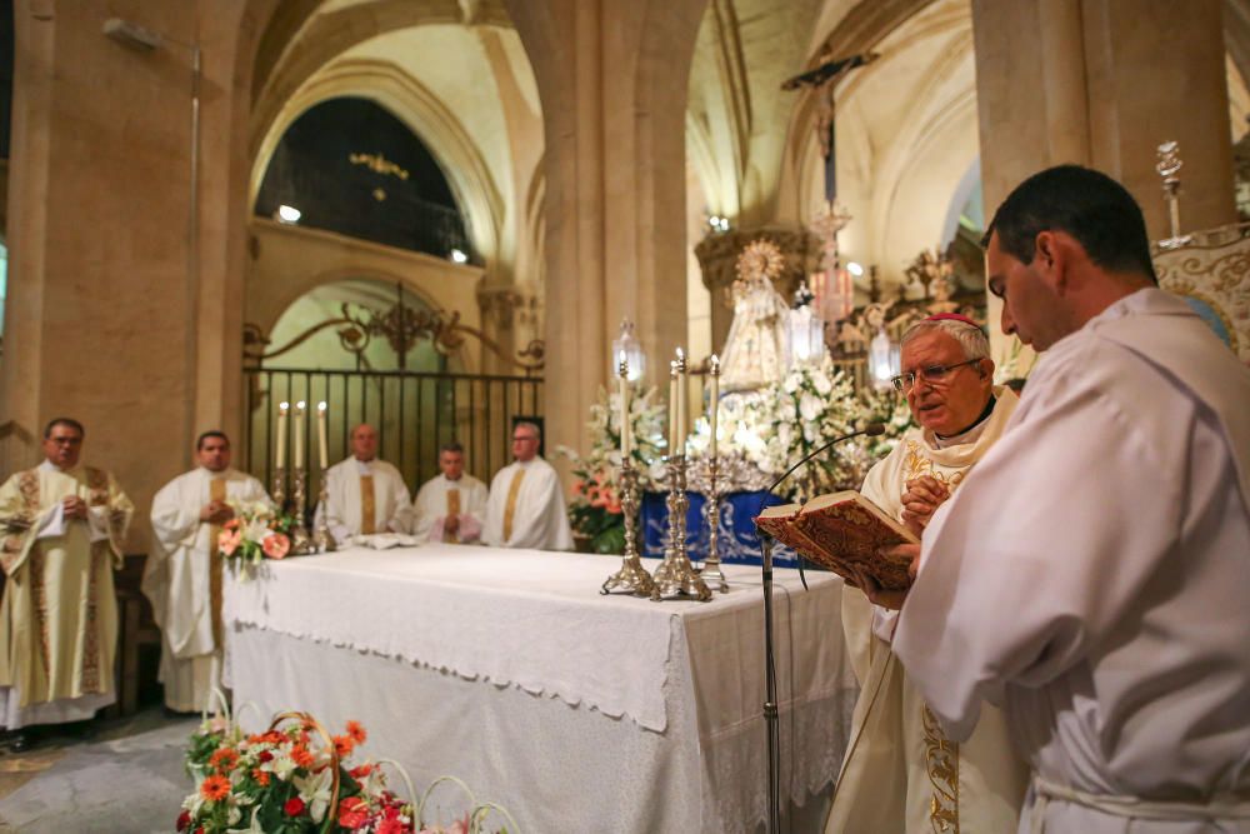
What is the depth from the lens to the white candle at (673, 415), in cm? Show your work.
Edges: (674, 361), (673, 456)
Actual span across the view ≈ 34.2 cm
Span in the image = sqrt((674 - 673)^2 + (456 - 361)^2) = 95 px
Focal length ≈ 790 px
Distance = focal length * actual span / span in the image = 790 * 34.2 / 95 = 284.4 cm
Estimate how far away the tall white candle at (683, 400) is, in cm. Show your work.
Edges: (683, 350), (684, 452)
Actual span across the view ≈ 36.3 cm
Span in the image = sqrt((684 - 683)^2 + (452 - 350)^2) = 102 px
Distance = focal length * actual span / span in the image = 790 * 36.3 / 102 = 281.1 cm
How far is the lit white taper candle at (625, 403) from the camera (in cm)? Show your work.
Edges: (622, 353), (624, 467)
Actual span across the view ≈ 40.0 cm
Span in the image = sqrt((624 - 622)^2 + (467 - 353)^2) = 114 px
Distance = focal length * actual span / span in the image = 790 * 40.0 / 114 = 277.2 cm
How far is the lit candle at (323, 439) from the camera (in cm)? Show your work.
Edges: (322, 400), (323, 470)
Actual span across the view ≈ 40.4 cm
Span in the image = sqrt((323 - 322)^2 + (470 - 400)^2) = 70 px
Distance = focal length * actual span / span in the image = 790 * 40.4 / 70 = 455.9 cm
